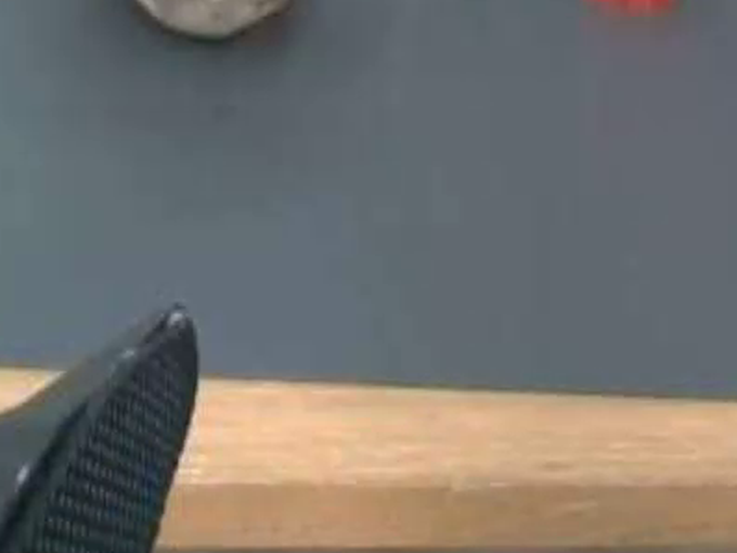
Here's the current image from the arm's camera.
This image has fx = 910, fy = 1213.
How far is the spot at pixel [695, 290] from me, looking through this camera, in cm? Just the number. 33
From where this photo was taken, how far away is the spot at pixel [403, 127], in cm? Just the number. 40
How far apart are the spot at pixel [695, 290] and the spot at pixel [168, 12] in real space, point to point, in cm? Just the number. 26
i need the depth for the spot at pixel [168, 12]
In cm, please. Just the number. 44
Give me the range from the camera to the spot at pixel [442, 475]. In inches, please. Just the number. 11
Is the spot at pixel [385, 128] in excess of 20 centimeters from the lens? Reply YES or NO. YES
